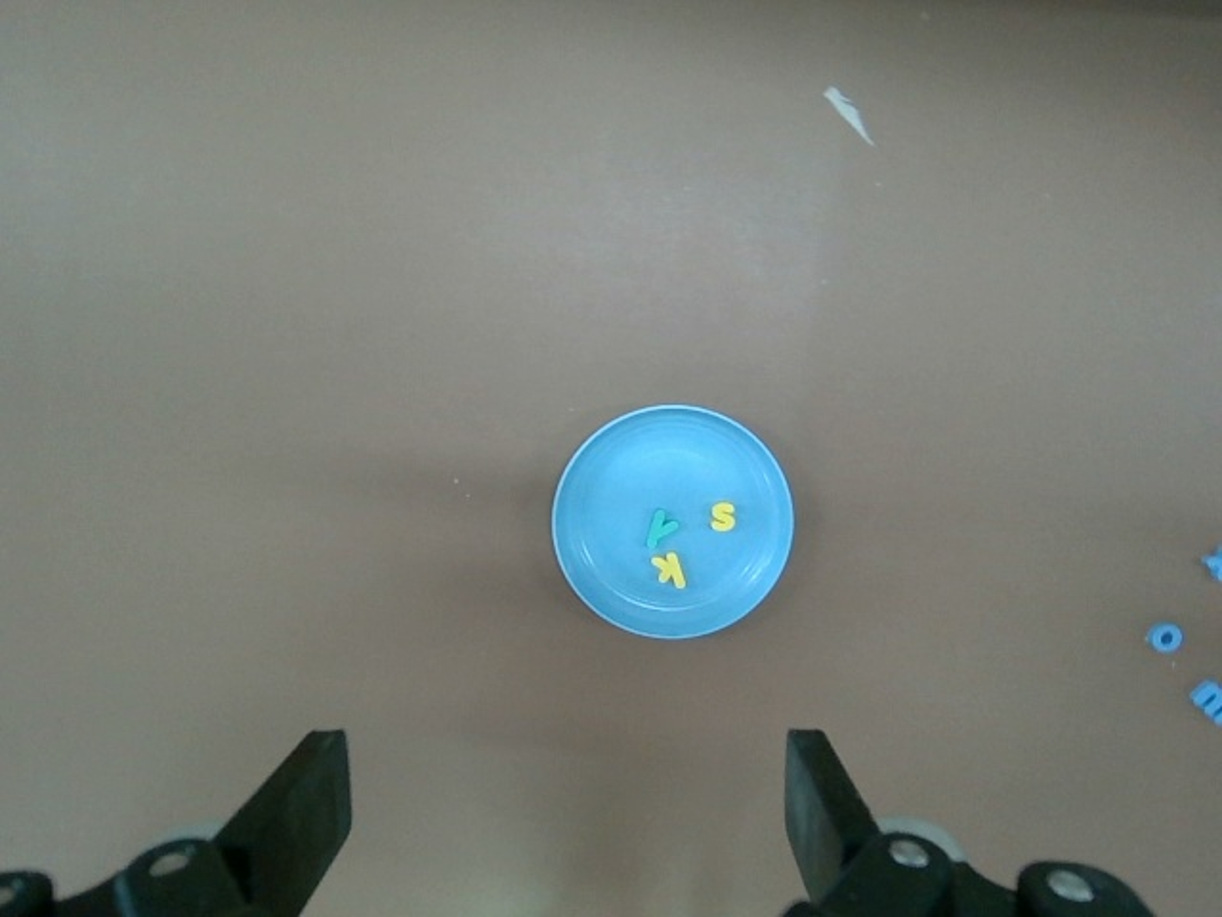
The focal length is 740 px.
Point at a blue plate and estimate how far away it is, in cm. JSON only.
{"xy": [673, 511], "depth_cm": 62.5}
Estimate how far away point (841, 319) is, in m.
0.599
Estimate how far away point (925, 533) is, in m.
0.629
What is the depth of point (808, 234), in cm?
58.8
